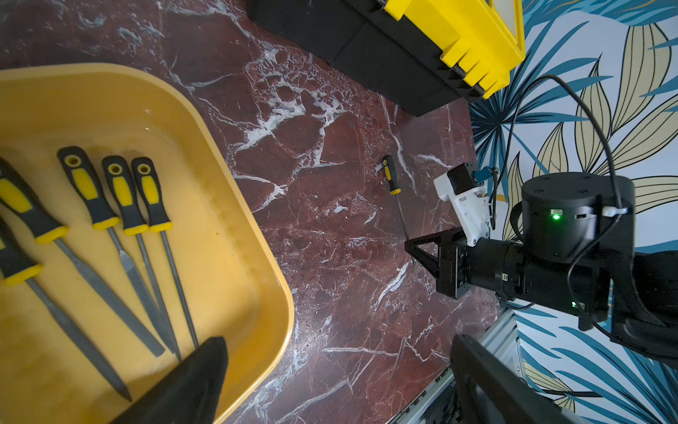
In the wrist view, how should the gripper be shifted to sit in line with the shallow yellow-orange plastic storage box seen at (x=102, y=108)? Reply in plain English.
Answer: 183 mm to the left and 72 mm up.
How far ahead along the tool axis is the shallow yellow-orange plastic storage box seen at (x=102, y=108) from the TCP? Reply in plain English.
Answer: That'd be 135 mm.
